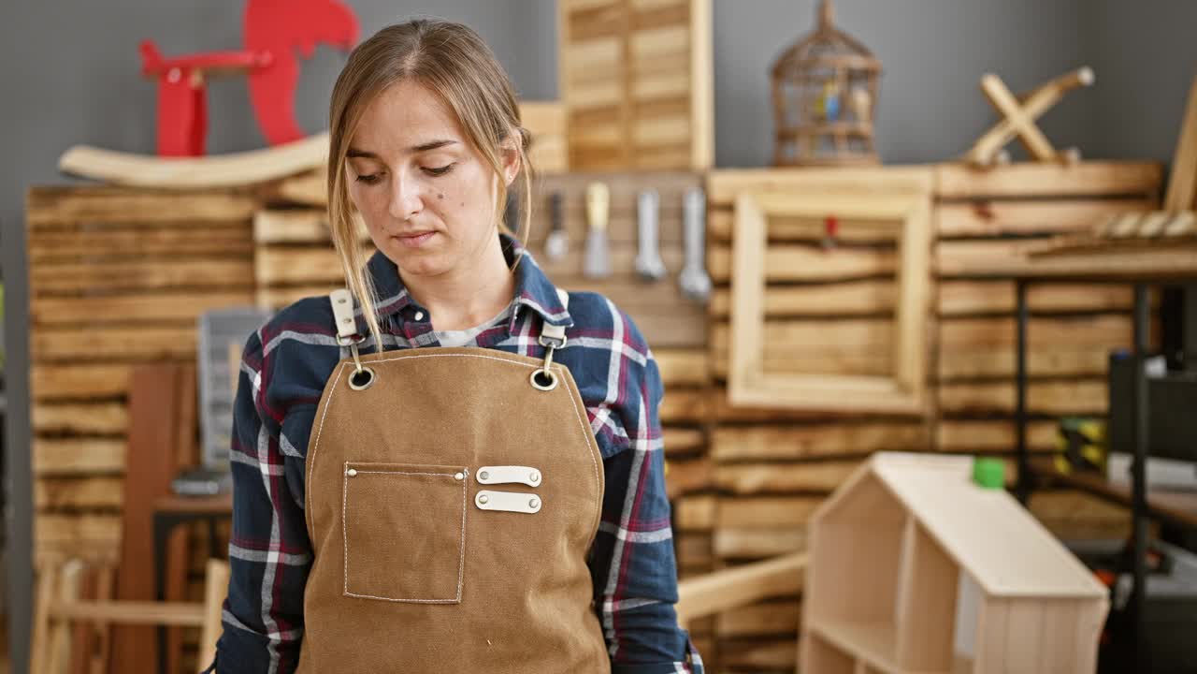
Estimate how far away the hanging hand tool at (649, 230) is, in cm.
370.9
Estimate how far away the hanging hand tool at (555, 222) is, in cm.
373.4
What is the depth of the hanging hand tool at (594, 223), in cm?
372.5
